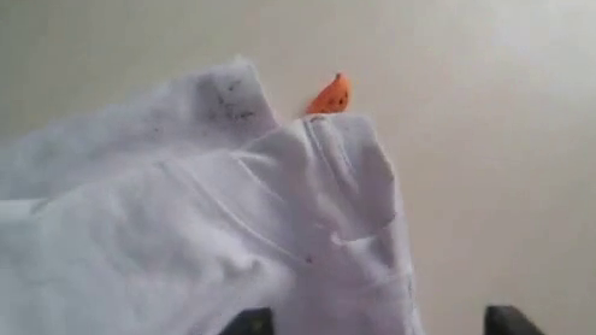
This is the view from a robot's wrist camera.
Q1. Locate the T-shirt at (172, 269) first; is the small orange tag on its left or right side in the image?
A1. right

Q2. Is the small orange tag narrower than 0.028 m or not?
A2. yes

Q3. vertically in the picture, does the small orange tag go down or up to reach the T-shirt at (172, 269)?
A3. down

